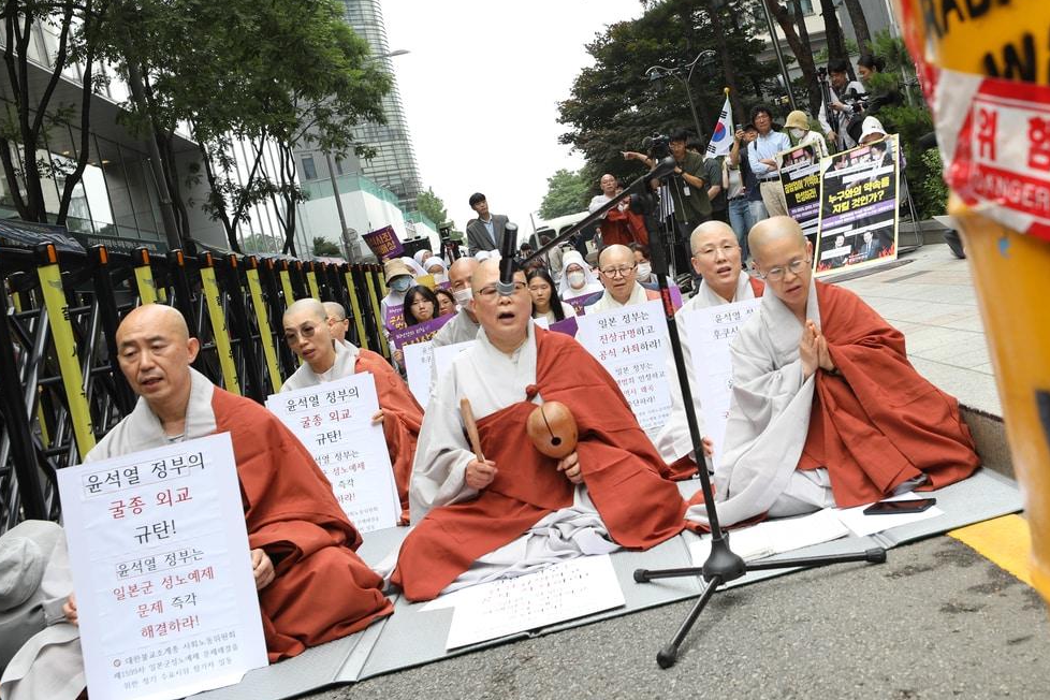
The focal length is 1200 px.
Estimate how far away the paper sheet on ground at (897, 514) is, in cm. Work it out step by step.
Edge pixels: (845, 526), (936, 501)
Physical size across the view ≈ 33.6 cm
Size in the image = √((936 - 845)² + (526 - 501)²) = 94 px
Depth = focal length × physical size / size in the image = 1200 × 33.6 / 94 = 428.9 cm
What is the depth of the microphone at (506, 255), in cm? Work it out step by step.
Edge pixels: (509, 225), (505, 295)
Physical size across the view ≈ 20.8 cm
Size in the image = √((509 - 505)² + (295 - 225)²) = 70 px
Depth = focal length × physical size / size in the image = 1200 × 20.8 / 70 = 356.6 cm
